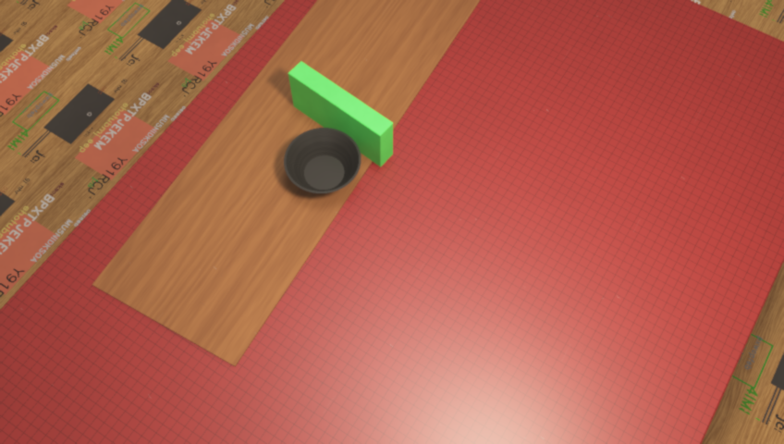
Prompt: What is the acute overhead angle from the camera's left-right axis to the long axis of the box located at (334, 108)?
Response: 39°

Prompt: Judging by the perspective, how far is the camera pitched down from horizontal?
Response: 62°

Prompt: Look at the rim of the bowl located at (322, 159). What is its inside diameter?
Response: 89 mm

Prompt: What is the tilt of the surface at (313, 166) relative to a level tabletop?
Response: 1°

